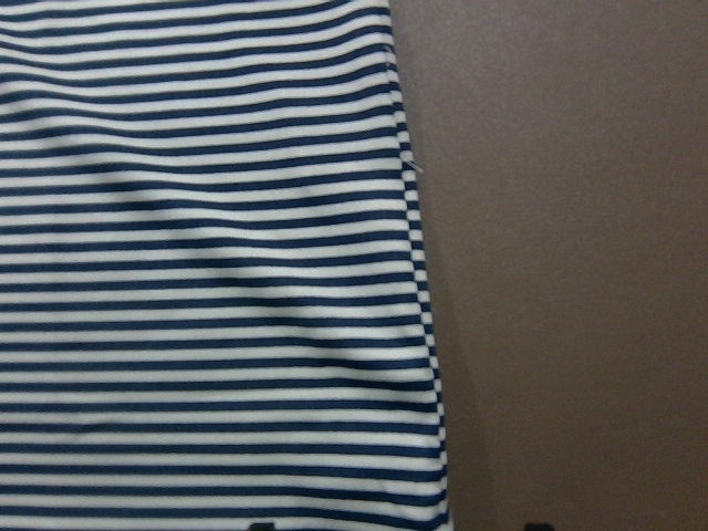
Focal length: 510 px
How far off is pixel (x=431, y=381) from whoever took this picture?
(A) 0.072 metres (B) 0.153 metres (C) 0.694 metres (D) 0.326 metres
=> (B)
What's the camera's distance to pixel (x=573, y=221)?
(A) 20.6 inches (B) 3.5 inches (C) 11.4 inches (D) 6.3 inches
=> (D)
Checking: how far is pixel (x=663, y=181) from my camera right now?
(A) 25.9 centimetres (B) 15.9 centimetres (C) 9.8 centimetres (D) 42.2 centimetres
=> (B)
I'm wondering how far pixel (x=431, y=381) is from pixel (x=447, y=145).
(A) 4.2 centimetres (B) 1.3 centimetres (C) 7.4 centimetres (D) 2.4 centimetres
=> (C)
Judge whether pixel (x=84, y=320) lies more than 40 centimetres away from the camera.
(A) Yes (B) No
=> (B)
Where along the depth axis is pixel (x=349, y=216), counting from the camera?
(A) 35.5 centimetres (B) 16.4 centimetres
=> (B)
